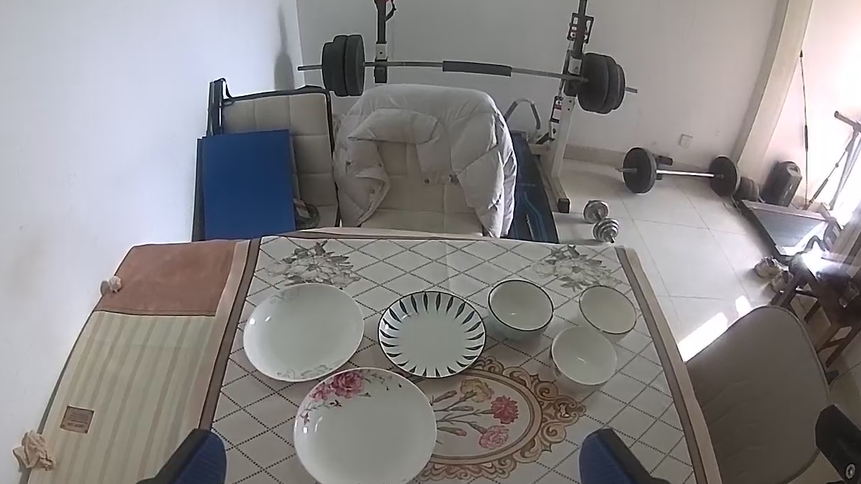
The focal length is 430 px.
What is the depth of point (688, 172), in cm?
240.3
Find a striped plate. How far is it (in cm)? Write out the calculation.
Position in the image: (431, 333)
Endpoints: (377, 334), (485, 334)
Apparent size = 485 - 377 = 108 px
Actual size: about 19.1 cm
Distance from the camera = focal length * actual size / apparent size = 430 * 19.1 / 108 = 76.0 cm
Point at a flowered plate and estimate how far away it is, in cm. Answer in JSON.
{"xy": [366, 430], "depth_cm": 63.9}
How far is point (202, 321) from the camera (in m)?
0.778
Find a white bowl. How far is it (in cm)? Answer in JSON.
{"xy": [583, 356], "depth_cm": 70.7}
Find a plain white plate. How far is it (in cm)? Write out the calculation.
Position in the image: (304, 329)
Endpoints: (243, 347), (363, 317)
Apparent size = sqrt((363 - 243)^2 + (347 - 317)^2) = 124 px
Actual size: about 22.4 cm
Distance from the camera = focal length * actual size / apparent size = 430 * 22.4 / 124 = 77.7 cm
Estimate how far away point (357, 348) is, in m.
0.735
